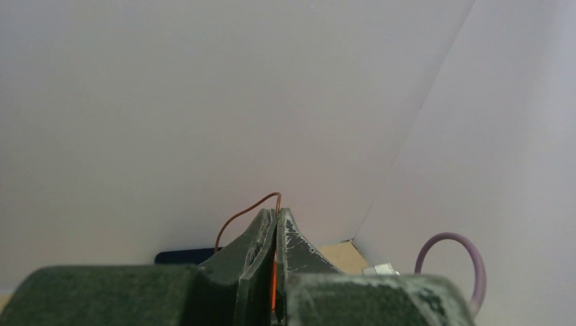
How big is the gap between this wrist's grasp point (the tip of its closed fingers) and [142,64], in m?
0.459

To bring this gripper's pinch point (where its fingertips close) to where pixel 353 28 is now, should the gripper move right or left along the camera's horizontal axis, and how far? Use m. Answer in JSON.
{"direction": "right", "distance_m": 0.139}

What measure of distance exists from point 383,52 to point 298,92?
23.4 centimetres

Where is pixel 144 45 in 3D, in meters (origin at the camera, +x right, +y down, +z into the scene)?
(-0.242, -0.197, 0.473)

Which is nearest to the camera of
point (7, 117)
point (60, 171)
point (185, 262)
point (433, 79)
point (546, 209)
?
point (7, 117)

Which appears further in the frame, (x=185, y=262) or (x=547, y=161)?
(x=185, y=262)

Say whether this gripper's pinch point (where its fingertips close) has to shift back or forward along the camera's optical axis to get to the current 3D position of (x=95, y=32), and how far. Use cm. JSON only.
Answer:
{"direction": "forward", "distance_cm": 28.8}

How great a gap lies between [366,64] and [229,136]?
36.1cm

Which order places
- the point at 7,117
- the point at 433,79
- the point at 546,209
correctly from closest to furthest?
the point at 7,117, the point at 546,209, the point at 433,79

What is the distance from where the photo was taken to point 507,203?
2.214ft

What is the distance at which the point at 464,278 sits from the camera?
75.0 cm

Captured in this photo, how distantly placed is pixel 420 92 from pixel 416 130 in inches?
4.64

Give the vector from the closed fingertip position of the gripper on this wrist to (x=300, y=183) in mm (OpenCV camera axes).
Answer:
(30, 22, 654)

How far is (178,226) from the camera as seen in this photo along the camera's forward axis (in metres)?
0.696

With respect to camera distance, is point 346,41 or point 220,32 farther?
point 346,41

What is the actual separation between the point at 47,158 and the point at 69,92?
12.9 cm

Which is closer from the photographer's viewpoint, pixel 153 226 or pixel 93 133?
pixel 93 133

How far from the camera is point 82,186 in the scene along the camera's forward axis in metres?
0.548

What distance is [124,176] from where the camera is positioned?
57.5cm

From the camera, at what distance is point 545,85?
0.622 metres

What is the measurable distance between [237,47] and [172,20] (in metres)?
0.117

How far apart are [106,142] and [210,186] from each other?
22.8 cm

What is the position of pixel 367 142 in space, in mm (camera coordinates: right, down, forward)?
(216, -65, 838)

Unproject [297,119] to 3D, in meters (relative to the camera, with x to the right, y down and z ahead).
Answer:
(0.011, -0.107, 0.685)

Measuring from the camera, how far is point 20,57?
0.416m

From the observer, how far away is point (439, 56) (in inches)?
30.81

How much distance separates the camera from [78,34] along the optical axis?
0.429 m
